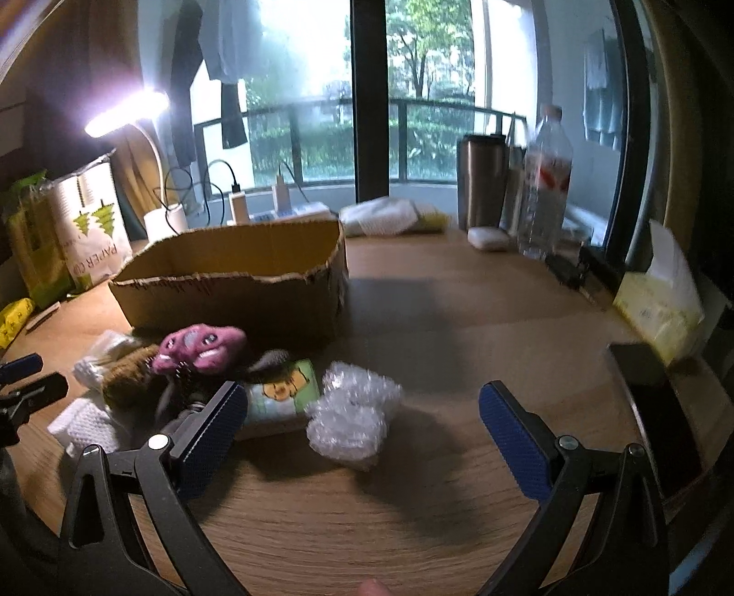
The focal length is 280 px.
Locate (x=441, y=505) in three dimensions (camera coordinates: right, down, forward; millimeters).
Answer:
(44, 116, 123)

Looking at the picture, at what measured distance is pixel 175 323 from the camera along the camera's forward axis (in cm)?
24.0

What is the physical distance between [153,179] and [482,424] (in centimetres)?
65.8

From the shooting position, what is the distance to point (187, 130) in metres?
0.520

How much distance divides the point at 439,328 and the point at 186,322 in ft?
0.793

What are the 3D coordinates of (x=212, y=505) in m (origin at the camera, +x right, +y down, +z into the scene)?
(-0.091, 0.124, 0.118)

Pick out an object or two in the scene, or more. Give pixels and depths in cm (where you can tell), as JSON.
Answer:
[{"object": "crumpled clear bubble wrap", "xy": [353, 413]}, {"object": "pink plush toy", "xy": [202, 349], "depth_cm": 16.7}, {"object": "open brown cardboard box", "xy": [230, 284], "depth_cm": 20.4}]

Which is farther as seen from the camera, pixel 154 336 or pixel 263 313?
pixel 154 336

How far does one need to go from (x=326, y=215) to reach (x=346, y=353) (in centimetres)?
33.5

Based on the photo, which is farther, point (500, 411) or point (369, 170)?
point (369, 170)

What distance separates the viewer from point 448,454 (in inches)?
5.92

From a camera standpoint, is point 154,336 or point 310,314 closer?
point 310,314

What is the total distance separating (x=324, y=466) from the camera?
14.8 centimetres

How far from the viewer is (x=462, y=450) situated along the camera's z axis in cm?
15.1

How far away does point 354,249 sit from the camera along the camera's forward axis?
0.397m

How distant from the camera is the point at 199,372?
6.44 inches

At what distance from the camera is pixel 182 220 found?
463 millimetres

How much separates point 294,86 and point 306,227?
1.446ft
